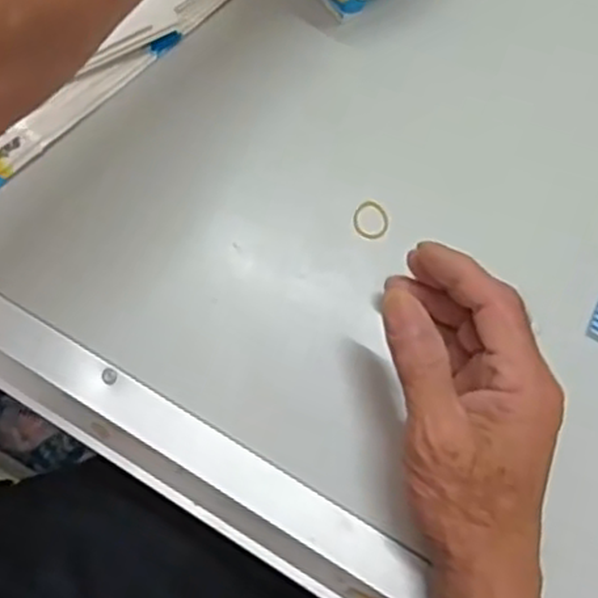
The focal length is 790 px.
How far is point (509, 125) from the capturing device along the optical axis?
55.1 cm

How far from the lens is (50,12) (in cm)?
23.6

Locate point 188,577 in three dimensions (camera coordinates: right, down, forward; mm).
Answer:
(-70, 168, 514)

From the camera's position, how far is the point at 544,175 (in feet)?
1.81

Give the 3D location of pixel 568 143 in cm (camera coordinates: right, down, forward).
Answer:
(18.3, -10.9, 54.4)

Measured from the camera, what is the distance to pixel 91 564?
19.41 inches

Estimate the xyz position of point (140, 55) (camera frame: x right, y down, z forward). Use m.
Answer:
(-0.094, -0.145, 0.451)

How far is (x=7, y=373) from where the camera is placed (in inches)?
17.45

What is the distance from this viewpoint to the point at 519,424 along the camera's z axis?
0.35 m

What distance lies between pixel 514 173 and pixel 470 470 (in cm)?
27.6

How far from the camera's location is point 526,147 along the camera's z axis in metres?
0.55

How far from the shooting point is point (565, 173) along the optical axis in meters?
0.55

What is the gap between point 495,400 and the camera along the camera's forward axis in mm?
358
